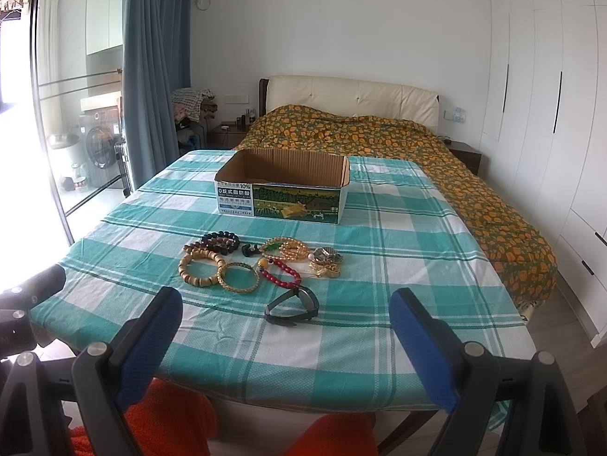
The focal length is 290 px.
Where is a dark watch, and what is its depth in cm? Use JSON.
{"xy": [308, 298], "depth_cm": 37.5}
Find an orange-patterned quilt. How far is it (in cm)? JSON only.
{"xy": [523, 259], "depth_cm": 86.6}
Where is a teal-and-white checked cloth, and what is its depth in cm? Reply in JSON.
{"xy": [399, 235], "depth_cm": 55.4}
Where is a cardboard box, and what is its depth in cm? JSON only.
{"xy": [308, 198], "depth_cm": 57.9}
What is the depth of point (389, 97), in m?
2.36
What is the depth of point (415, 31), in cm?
215.5
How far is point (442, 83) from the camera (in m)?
2.33
